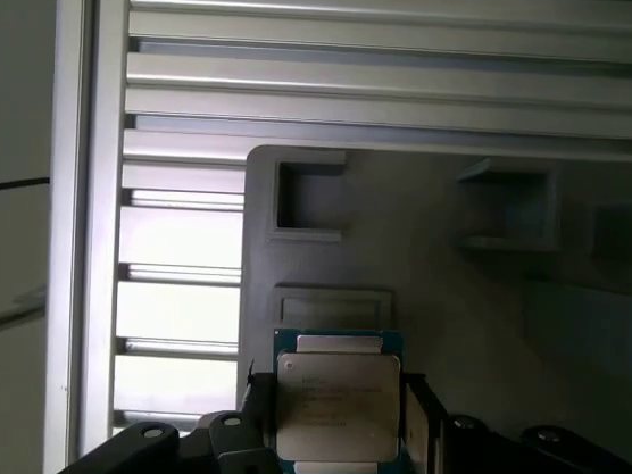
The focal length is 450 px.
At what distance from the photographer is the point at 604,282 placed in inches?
9.24

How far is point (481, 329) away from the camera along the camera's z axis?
23.3cm

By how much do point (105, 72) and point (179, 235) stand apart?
0.09m

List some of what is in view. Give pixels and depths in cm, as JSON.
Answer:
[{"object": "cpu", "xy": [337, 410], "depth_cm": 15.2}]

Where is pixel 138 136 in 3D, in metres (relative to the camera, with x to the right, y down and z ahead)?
(-0.093, -0.052, 0.234)

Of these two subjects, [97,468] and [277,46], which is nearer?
[97,468]

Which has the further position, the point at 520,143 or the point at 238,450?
the point at 520,143

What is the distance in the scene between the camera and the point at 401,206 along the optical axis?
23.1 cm

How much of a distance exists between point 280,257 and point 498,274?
0.369 feet

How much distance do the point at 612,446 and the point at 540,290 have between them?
101mm

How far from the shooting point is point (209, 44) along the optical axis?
23.6 cm

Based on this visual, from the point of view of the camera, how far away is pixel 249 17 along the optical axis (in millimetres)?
236

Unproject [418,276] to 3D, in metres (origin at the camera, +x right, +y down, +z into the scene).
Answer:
(0.052, 0.020, 0.231)

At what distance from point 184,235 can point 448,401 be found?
0.16 metres

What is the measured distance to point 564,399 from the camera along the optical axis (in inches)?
9.23

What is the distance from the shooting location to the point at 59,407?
0.23 metres

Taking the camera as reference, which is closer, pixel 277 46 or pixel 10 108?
pixel 277 46

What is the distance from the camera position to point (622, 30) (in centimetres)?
24.1
